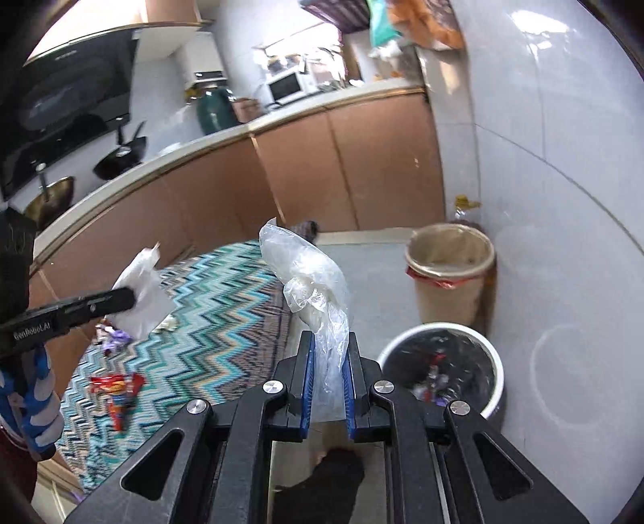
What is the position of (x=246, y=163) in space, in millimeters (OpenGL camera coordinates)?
(-420, 569, -1141)

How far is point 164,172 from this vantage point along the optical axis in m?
0.743

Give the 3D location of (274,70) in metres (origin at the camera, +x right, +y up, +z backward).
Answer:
(-0.389, 1.492, -1.335)

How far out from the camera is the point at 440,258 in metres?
0.795

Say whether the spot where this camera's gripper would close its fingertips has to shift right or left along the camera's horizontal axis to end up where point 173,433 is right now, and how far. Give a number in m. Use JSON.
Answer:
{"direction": "left", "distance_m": 0.045}

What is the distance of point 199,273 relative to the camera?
50.9cm

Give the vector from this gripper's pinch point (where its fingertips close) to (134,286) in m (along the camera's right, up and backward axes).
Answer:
(-0.148, 0.027, -0.018)

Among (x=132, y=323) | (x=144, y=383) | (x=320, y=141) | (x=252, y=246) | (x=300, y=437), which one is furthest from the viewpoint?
(x=320, y=141)

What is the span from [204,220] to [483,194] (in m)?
1.092

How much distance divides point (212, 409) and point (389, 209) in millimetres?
1202

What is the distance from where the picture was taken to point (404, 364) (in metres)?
0.486

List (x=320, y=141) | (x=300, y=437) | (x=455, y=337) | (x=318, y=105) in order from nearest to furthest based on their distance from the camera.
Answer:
1. (x=300, y=437)
2. (x=455, y=337)
3. (x=318, y=105)
4. (x=320, y=141)

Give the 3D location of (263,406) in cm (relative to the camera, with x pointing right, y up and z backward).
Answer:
(-1.9, -4.0, -6.6)

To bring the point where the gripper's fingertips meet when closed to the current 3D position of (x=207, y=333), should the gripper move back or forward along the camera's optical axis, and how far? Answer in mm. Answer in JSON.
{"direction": "forward", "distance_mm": 204}

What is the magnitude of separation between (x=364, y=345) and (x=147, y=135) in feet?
5.461

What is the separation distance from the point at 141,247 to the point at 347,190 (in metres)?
0.954

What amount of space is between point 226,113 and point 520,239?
1.502 m

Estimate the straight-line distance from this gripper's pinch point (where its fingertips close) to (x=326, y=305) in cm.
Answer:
2.4

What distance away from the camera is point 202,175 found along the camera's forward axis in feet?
2.996

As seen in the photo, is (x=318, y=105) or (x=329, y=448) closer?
(x=329, y=448)

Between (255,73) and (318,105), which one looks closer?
(318,105)

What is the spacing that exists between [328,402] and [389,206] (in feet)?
3.801

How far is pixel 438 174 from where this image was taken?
0.957 metres

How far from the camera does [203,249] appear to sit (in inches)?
37.41

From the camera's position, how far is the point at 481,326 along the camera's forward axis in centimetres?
70.6

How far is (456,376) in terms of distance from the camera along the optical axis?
1.549 feet

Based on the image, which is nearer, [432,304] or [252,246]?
[252,246]
